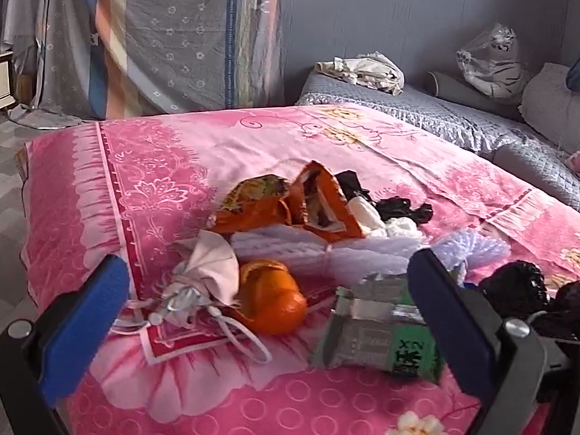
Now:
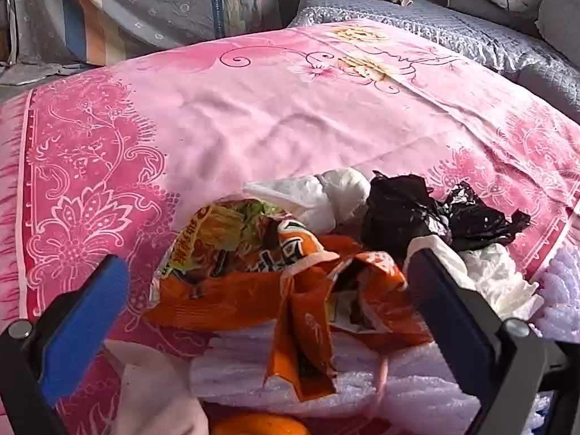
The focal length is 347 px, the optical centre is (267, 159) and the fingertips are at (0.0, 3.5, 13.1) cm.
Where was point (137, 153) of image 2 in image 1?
[189, 166]
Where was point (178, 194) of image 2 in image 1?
[216, 188]
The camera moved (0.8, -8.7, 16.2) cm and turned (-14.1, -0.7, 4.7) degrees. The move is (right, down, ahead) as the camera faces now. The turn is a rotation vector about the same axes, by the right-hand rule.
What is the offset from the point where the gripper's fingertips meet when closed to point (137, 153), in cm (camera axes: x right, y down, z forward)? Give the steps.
In image 1: (189, 166)
Lens distortion: small
Without the rotation = (189, 166) rotated by (14.1, 0.7, -4.7) degrees = (189, 86)
Parallax in y = 86 - 153 = -67 px
Pixels from centre = 86 - 159 = -73 px
Depth = (focal length * move down - pixels from centre * move ahead) / parallax = (347 * (-8.7) - (-73) * 16.2) / (-67) = (-3018.9 - (-1182.6)) / (-67) = -1836.3 / (-67) = 27.4 cm
Right of the camera ~ -10.8 cm
Down from the camera ~ -0.5 cm
Offset = (right, down, depth) - fingertips = (-10.8, -0.5, 27.4) - (0.0, 3.5, 13.1) = (-10.8, -4.0, 14.3) cm
If I closed now, would that point be between the fingertips? no
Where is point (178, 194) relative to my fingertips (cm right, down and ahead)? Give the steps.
In image 1: (216, 188)
Lens distortion: small
Without the rotation = (216, 188) rotated by (14.1, 0.7, -4.7) degrees = (219, 106)
Parallax in y = 106 - 194 = -88 px
Pixels from centre = 106 - 159 = -53 px
Depth = (focal length * move down - pixels from centre * move ahead) / parallax = (347 * (-8.7) - (-53) * 16.2) / (-88) = (-3018.9 - (-858.6)) / (-88) = -2160.3 / (-88) = 24.5 cm
Right of the camera ~ -6.5 cm
Down from the camera ~ 2.5 cm
Offset = (right, down, depth) - fingertips = (-6.5, 2.5, 24.5) - (0.0, 3.5, 13.1) = (-6.5, -1.0, 11.4) cm
If I closed now, would that point be between the fingertips? no
